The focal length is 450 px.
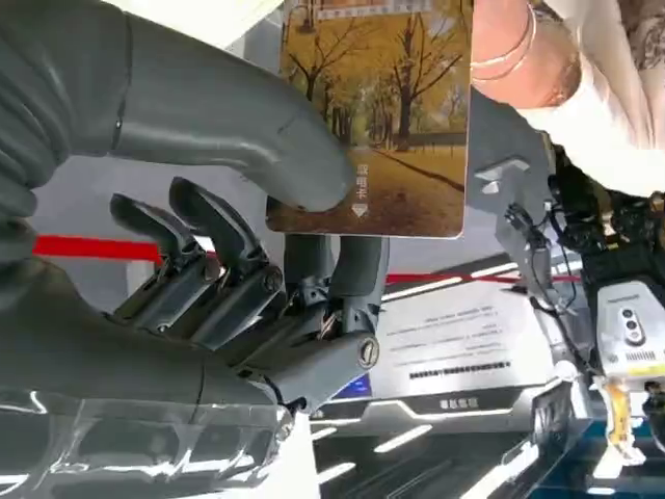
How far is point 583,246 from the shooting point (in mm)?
1588

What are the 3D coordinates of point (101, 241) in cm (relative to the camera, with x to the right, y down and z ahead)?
(-55.8, -1.9, 109.2)

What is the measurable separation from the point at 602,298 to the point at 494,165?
1593 mm

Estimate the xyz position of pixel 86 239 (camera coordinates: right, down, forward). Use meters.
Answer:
(-0.585, -0.024, 1.078)

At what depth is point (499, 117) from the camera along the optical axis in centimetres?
248.1

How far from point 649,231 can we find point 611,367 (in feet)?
1.546

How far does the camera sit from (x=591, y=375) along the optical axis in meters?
1.624

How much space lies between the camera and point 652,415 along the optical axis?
5.017 feet

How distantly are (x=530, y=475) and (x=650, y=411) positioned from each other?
257.9 cm

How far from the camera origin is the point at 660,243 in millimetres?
1449

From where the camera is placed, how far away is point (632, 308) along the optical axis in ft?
4.751

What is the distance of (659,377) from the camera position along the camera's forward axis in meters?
1.412

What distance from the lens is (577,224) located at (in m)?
1.606

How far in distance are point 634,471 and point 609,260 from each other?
107.82 inches

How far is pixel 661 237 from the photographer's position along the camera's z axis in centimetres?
145.0

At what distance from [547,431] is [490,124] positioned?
113.67 inches

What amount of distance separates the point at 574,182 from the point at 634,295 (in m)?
0.446

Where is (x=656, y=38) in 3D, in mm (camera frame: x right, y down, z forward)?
(406, -264, 554)
